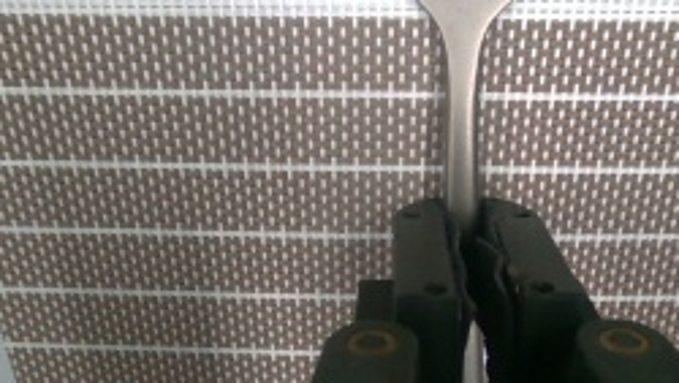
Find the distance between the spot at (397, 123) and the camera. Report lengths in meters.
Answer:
Approx. 0.101 m.
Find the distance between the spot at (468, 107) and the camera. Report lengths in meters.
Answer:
Approx. 0.095 m.
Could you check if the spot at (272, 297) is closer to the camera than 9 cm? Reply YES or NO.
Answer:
NO.
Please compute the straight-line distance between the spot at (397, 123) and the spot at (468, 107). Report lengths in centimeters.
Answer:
Approx. 1.3 cm.
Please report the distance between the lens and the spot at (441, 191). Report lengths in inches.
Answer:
Approx. 3.8 in.
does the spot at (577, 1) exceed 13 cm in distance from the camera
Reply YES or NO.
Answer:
NO.
